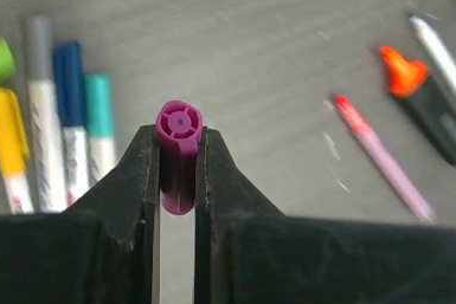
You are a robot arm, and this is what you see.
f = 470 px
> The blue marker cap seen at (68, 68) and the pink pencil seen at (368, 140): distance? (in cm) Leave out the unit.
17.9
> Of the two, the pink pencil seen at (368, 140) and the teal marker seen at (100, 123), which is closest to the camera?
teal marker
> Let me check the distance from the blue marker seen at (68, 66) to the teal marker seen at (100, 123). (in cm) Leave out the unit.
3.1
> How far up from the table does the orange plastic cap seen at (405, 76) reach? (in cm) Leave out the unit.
1.6
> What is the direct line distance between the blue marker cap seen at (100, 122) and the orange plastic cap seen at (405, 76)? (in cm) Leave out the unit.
18.3
